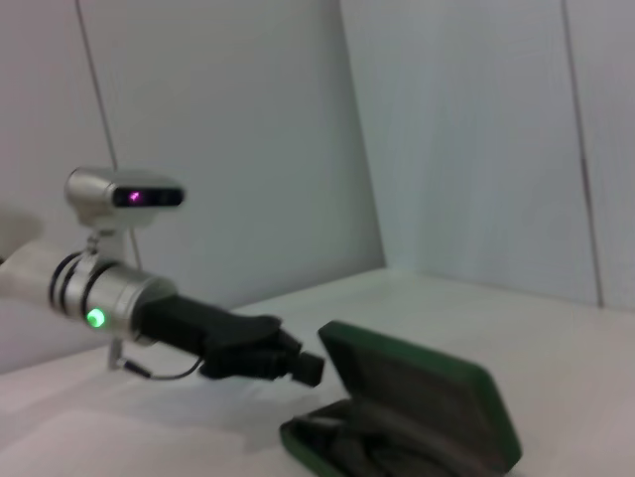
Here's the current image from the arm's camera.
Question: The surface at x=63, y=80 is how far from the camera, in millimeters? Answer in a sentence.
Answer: The depth of the surface at x=63, y=80 is 746 mm.

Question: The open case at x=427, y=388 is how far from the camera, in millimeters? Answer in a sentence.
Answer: The depth of the open case at x=427, y=388 is 372 mm.

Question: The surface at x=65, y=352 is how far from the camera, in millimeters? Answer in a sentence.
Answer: The depth of the surface at x=65, y=352 is 778 mm.

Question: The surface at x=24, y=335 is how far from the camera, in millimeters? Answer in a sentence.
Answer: The depth of the surface at x=24, y=335 is 753 mm.

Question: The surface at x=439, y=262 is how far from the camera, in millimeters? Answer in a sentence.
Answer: The depth of the surface at x=439, y=262 is 859 mm.

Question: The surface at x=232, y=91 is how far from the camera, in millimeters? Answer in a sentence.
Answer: The depth of the surface at x=232, y=91 is 850 mm.

